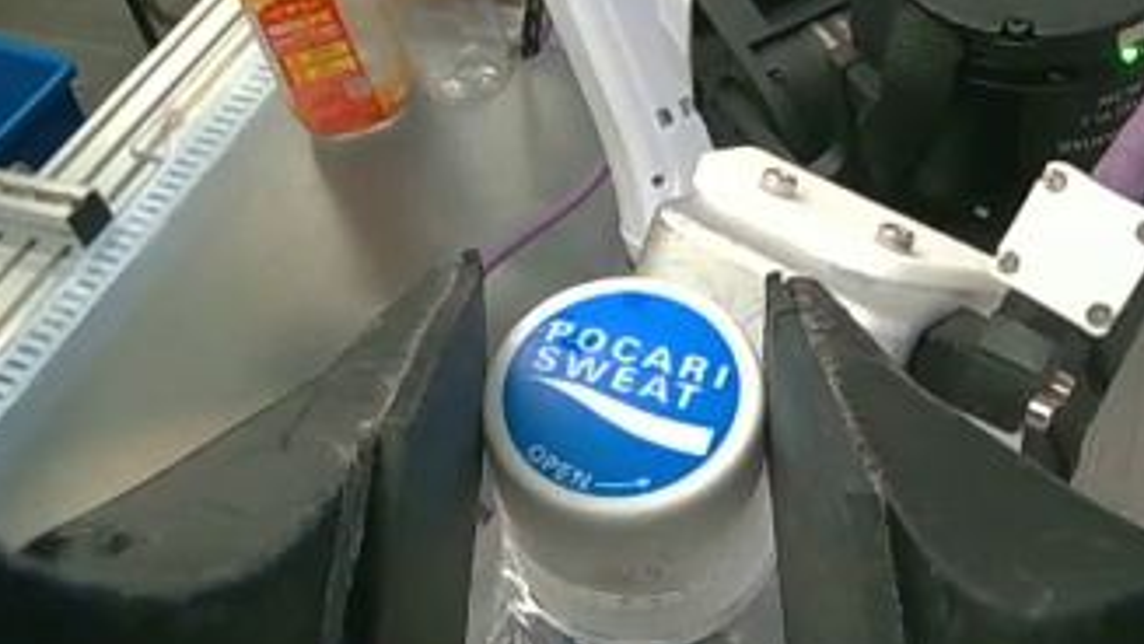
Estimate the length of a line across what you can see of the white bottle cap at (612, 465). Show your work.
Physical size ≈ 2.5 cm
Edge pixels: (494, 472), (759, 457)
Size in pixels = √((759 - 494)² + (472 - 457)²) = 265 px
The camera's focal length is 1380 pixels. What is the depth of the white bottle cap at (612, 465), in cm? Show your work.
Distance from the camera = focal length · physical size / size in pixels = 1380 · 2.5 / 265 = 13.0 cm
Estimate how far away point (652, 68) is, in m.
0.549
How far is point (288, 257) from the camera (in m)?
0.842
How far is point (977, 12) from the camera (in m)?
0.245
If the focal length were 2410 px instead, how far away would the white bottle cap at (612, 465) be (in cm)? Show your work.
Distance from the camera = focal length · physical size / size in pixels = 2410 · 2.5 / 265 = 22.7 cm
